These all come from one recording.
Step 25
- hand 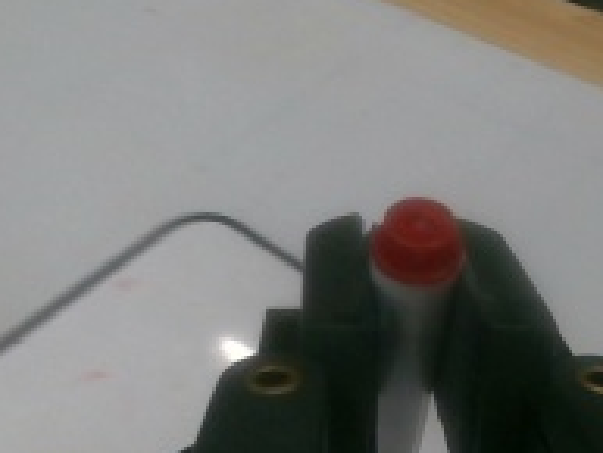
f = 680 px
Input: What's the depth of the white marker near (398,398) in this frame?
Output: 9.5 centimeters
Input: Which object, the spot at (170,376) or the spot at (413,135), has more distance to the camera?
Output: the spot at (413,135)
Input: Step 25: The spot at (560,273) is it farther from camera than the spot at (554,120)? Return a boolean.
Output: false
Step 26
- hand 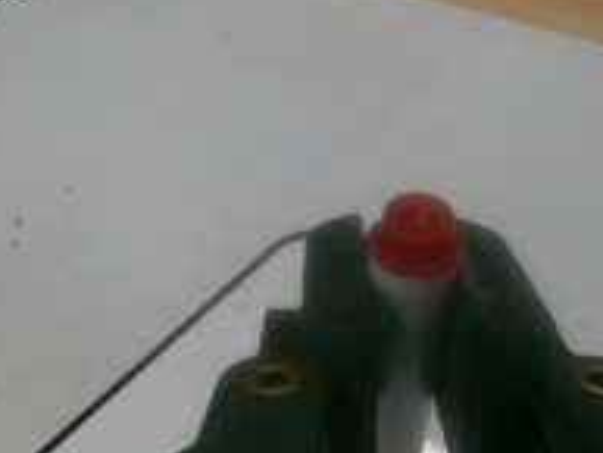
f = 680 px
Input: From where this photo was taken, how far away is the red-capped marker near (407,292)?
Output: 8.6 centimeters
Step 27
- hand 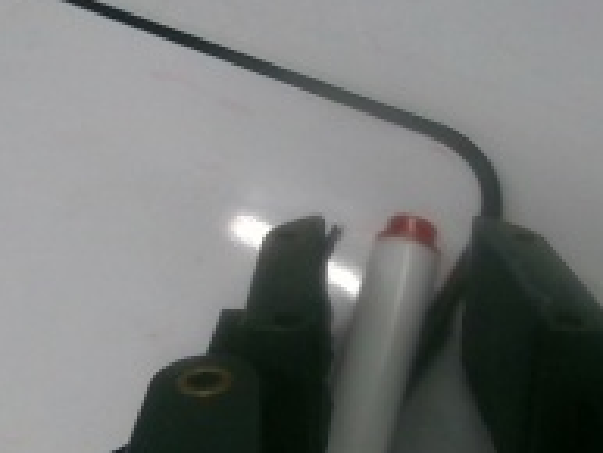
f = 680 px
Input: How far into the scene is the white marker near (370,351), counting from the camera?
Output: 8.7 centimeters
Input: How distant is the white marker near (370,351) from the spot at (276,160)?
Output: 5.7 centimeters
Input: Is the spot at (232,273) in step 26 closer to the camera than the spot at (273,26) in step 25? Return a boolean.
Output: true
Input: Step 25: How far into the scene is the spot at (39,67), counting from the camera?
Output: 32.8 centimeters
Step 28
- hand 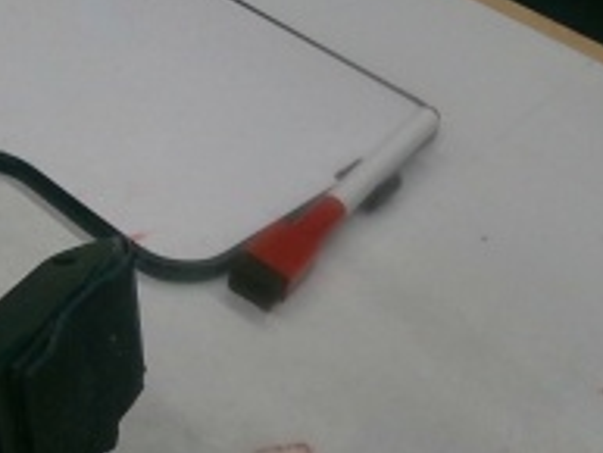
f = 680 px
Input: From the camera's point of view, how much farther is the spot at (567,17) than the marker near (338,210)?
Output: 145.4 centimeters
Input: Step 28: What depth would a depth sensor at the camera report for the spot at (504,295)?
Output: 21.8 centimeters
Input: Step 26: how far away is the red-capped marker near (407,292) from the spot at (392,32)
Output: 28.2 centimeters
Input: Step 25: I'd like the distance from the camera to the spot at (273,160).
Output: 27.5 centimeters
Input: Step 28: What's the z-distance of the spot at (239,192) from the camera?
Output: 22.1 centimeters
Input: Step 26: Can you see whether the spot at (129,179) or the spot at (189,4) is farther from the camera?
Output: the spot at (189,4)
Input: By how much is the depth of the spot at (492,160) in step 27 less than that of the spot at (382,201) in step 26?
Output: 12.9 centimeters
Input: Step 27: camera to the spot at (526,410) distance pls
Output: 7.3 centimeters
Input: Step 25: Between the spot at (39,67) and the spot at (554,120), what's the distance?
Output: 23.6 centimeters
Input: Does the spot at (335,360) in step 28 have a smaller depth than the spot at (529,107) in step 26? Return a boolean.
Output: true
